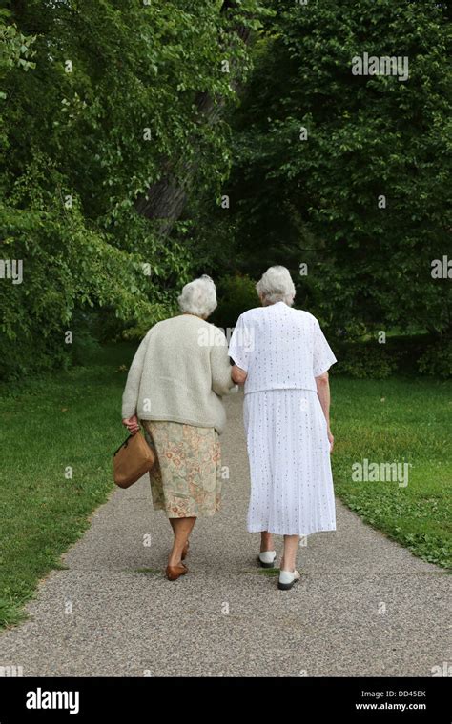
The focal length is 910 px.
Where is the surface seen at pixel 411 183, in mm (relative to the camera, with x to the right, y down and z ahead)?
(3555, -3427, 17406)

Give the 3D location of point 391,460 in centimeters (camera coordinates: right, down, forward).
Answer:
(185, 111, 1018)

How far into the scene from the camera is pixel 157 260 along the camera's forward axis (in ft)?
45.7

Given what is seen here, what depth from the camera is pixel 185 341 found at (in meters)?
5.66

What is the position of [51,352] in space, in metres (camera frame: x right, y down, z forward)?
(-3.66, -0.19, 19.00)

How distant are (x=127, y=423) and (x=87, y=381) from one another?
43.0ft

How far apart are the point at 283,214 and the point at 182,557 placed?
1613cm

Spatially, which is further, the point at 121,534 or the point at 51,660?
the point at 121,534

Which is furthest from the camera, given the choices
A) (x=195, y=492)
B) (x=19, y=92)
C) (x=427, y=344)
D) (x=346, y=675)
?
(x=427, y=344)

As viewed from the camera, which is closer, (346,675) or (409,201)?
(346,675)

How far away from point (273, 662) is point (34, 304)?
864 centimetres

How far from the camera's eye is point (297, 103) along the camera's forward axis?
1908 cm

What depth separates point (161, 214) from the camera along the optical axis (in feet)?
54.3

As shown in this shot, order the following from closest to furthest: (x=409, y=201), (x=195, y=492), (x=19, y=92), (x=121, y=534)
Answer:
(x=195, y=492), (x=121, y=534), (x=19, y=92), (x=409, y=201)

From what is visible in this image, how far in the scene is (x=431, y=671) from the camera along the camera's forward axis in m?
4.16

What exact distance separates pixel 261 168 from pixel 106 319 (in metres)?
5.17

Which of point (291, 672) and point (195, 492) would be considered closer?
point (291, 672)

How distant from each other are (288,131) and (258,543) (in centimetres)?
1286

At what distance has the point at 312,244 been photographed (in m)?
24.2

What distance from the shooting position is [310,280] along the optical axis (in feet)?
68.9

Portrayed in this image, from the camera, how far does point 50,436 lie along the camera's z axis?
39.2ft

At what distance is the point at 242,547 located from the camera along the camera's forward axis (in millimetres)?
6555

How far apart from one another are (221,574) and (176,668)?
162cm
